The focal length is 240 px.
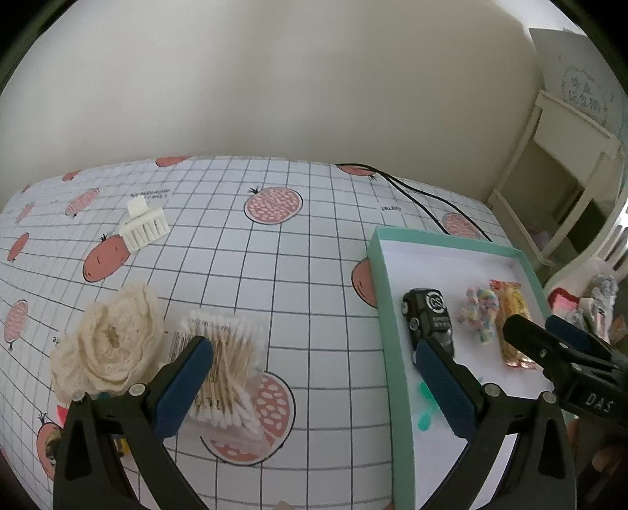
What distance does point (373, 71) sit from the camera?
10.80 inches

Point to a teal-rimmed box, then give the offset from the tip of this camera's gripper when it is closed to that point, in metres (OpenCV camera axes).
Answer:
[383, 298], offset (0.056, -0.010, 0.055)

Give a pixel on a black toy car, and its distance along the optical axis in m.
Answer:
(428, 318), 0.161 m

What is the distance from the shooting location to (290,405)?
0.460ft

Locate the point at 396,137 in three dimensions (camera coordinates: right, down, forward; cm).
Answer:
(14.7, -23.0, 36.3)

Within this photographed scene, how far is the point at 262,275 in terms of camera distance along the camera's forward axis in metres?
0.202

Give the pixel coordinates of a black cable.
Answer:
(420, 204)

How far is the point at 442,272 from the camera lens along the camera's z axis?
22.4 cm

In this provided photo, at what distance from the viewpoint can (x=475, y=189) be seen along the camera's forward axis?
42.2 cm

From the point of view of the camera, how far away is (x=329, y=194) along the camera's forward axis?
28.5 centimetres

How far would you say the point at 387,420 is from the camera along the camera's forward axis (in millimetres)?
139

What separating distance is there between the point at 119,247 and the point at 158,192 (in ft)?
0.315

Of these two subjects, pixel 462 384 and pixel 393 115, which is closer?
pixel 462 384

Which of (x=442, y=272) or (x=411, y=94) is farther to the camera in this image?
(x=411, y=94)

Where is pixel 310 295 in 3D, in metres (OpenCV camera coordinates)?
(-0.002, 0.022, 0.196)

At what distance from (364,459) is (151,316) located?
0.161 metres

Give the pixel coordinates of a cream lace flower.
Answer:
(114, 341)

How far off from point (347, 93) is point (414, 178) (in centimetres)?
21.0

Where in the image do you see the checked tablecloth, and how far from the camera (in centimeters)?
(306,243), 23.0 centimeters

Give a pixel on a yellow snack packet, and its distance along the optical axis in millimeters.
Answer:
(508, 311), 181 millimeters

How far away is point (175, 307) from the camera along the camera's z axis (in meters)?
0.170

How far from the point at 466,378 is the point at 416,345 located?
0.344 ft

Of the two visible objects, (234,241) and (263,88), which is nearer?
(234,241)
